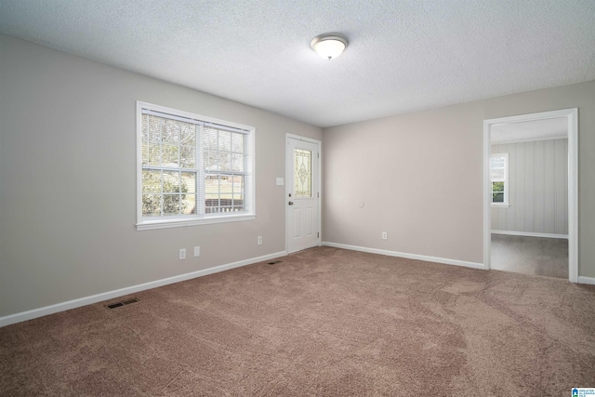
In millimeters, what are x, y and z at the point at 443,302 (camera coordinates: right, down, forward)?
(1541, 1096, 3047)

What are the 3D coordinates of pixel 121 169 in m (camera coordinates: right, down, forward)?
(-1.97, -0.32, 3.24)

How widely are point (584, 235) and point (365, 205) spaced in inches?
119

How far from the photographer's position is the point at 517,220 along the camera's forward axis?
25.5 ft

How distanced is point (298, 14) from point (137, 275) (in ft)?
10.4

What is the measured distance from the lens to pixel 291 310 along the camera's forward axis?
9.42 ft

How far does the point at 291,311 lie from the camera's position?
111 inches

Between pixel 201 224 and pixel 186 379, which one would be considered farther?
pixel 201 224

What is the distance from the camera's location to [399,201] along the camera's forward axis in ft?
16.9

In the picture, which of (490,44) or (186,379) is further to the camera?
(490,44)

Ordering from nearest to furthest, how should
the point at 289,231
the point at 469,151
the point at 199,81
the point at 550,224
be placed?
the point at 199,81
the point at 469,151
the point at 289,231
the point at 550,224

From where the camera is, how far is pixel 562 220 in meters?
7.06

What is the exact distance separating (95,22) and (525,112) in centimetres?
512

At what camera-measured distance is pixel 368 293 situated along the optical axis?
10.9 ft

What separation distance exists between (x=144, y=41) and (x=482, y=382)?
3.71m

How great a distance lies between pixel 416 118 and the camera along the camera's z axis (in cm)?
493

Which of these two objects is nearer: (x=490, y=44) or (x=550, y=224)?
(x=490, y=44)

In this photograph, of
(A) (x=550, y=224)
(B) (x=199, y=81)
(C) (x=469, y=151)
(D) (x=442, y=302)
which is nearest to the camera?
(D) (x=442, y=302)

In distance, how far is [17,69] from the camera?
8.49ft

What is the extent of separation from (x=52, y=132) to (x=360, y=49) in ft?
10.1

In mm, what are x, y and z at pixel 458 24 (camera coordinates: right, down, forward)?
(1326, -1429, 2379)

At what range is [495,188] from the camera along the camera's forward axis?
8.14 meters

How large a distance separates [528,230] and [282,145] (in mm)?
7028
